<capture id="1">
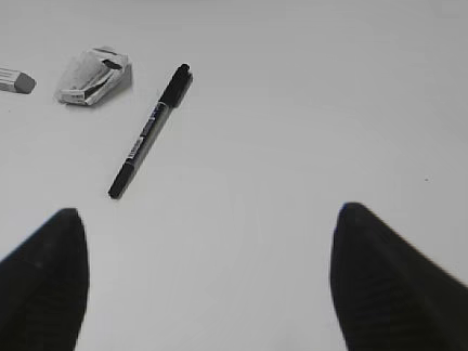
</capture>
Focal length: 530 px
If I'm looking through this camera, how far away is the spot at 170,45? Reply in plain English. Maybe 48.1 cm.
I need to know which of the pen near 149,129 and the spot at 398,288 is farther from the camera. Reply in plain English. That would be the pen near 149,129.
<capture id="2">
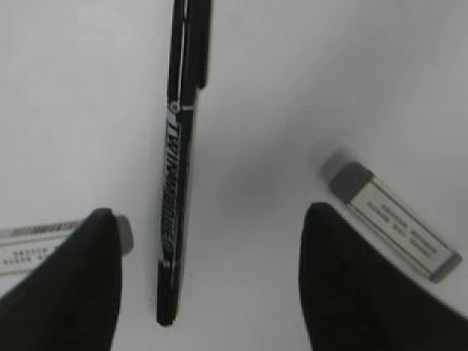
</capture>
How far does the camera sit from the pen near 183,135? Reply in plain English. About 20.2 cm from the camera.
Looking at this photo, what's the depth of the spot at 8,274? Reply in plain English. About 21.7 cm.
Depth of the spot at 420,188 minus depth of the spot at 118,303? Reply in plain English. It's 10.2 cm farther away.
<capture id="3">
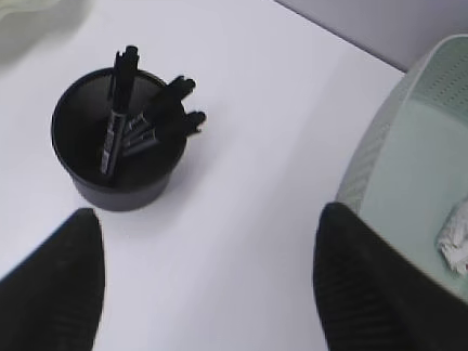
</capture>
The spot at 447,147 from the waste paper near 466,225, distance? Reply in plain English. Estimated: 7.3 cm.
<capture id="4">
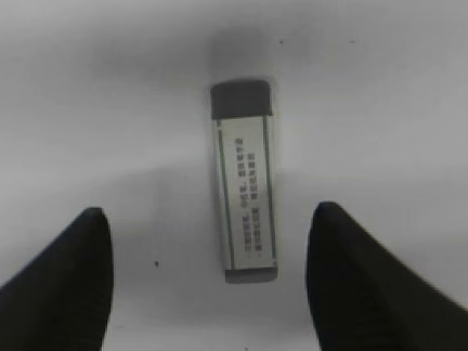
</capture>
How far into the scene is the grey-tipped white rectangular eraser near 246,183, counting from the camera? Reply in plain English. 14.6 cm, roughly.
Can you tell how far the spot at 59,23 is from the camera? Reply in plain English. The camera is 13.6 cm from the spot at 59,23.
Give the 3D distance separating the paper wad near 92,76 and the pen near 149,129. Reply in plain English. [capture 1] My estimate is 6.9 cm.
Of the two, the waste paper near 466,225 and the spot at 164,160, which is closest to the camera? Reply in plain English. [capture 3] It's the spot at 164,160.
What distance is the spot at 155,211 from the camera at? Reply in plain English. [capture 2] Around 21.9 cm.
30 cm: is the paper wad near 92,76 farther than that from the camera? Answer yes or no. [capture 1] Yes.
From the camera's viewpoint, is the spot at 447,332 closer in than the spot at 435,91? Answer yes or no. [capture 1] Yes.
